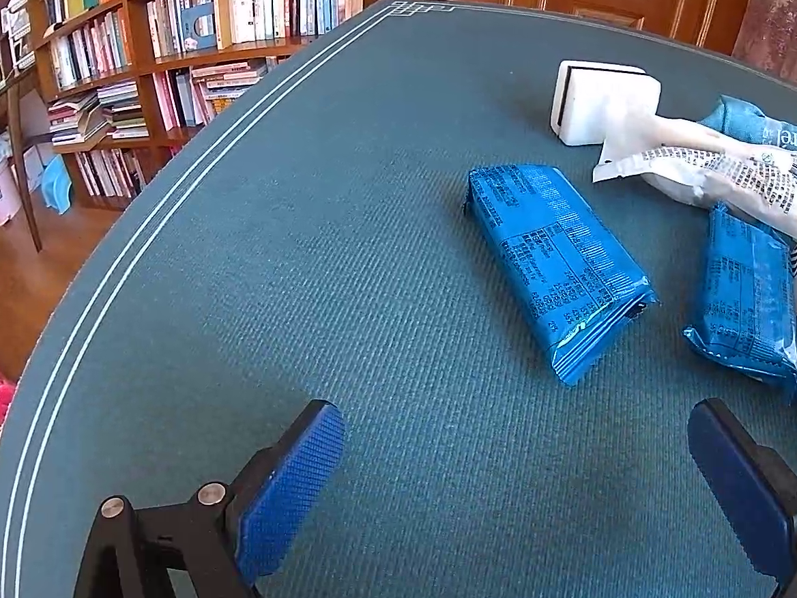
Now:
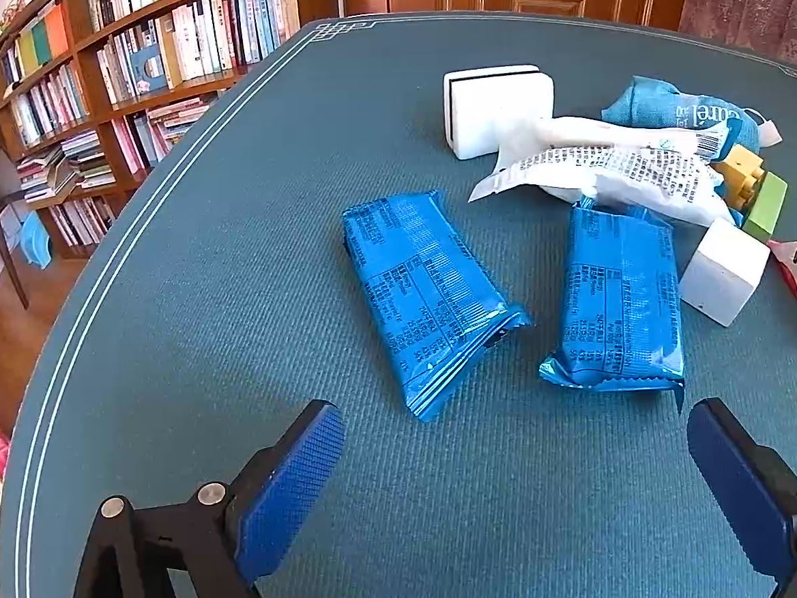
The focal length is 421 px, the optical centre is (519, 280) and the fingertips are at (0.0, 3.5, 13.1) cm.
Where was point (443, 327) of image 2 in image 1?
[592, 292]
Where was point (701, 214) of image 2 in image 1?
[792, 225]
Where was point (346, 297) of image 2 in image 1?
[467, 257]
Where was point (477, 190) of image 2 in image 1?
[599, 173]
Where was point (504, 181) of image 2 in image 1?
[628, 167]
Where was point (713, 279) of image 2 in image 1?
out of view
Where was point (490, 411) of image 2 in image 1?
[621, 383]
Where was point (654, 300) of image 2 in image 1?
[778, 299]
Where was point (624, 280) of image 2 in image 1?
[755, 277]
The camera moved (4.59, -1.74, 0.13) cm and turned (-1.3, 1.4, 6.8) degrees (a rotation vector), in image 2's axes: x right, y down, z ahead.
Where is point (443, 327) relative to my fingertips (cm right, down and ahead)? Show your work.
Same point in image 1: (592, 292)
Lens distortion: small
Without the rotation = (592, 292) rotated by (1.3, -1.4, -6.8) degrees = (582, 274)
Parallax in x = 582 − 443 = 139 px
Pixels from centre = 582 − 519 = 63 px
Depth = (focal length × move right − pixels from centre × move ahead) ÷ parallax = (421 × 4.59 − 63 × 0.13) ÷ 139 = (1932.39 − 8.19) ÷ 139 = 1924.2 ÷ 139 = 13.8 cm
Right of the camera = (x − centre x) × depth ÷ focal length = (443 − 519) × 13.8 ÷ 421 = -2.5 cm
Down from the camera = (y − centre y) × depth ÷ focal length = (327 − 280) × 13.8 ÷ 421 = 1.5 cm
From the fingertips = (right, down, depth) − fingertips = (-2.5, 1.5, 13.8) − (0.0, 3.5, 13.1) = (-2.5, -2.0, 0.7) cm
Between the fingers? maybe
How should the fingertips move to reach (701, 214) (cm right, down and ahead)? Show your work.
Same point in image 1: (792, 225)
Lens distortion: too large to triangulate
Estimated depth ≈ 18.1 cm
Right of the camera ≈ 8.5 cm
Down from the camera ≈ -3.1 cm
From the fingertips = (right, down, depth) − fingertips = (8.5, -3.1, 18.1) − (0.0, 3.5, 13.1) = (8.5, -6.6, 5.0) cm
Between the fingers? no
